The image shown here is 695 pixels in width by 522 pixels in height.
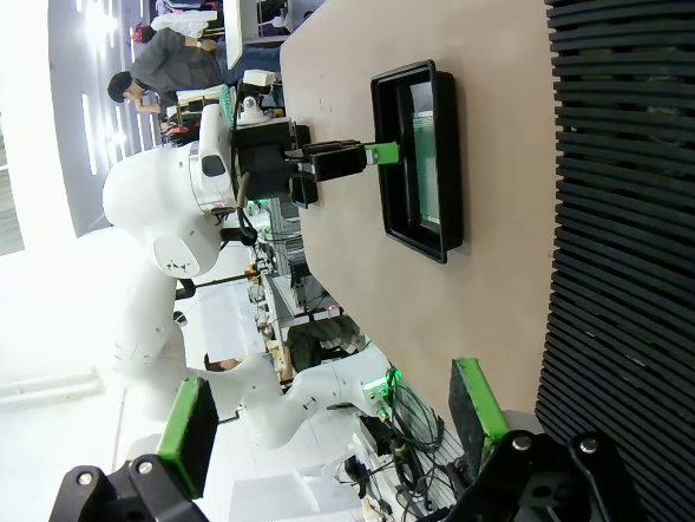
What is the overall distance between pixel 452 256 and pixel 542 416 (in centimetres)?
19.2

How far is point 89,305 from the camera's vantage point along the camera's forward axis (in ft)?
12.901

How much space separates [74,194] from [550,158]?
4.627 m

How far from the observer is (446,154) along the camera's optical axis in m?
0.374

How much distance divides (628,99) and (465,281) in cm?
26.5

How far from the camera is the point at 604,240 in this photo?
22.5 cm

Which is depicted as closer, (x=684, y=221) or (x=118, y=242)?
(x=684, y=221)

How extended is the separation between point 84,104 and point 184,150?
195.12 inches

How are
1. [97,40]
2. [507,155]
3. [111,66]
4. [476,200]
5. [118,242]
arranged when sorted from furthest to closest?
[111,66] > [97,40] > [118,242] > [476,200] > [507,155]

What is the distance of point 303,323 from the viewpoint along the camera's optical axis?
9.262ft

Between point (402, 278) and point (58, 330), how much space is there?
4.628 meters

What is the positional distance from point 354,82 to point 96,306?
4379 mm

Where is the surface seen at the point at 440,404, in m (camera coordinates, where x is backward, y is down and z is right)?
(-0.528, 0.187, 0.122)

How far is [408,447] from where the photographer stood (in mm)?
1012

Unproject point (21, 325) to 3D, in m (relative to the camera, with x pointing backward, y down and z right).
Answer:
(-3.642, 0.686, -3.533)

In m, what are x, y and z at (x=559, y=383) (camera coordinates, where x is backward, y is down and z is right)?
(-0.279, 0.090, 0.156)

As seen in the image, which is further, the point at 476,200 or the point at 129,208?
the point at 129,208

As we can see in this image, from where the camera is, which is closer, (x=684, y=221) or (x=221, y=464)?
(x=684, y=221)

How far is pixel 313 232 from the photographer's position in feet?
3.247

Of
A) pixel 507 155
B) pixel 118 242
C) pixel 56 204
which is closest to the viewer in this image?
pixel 507 155

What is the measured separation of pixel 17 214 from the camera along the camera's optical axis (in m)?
3.379

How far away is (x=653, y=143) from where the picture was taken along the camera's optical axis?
0.572 feet

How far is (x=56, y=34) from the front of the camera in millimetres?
3092
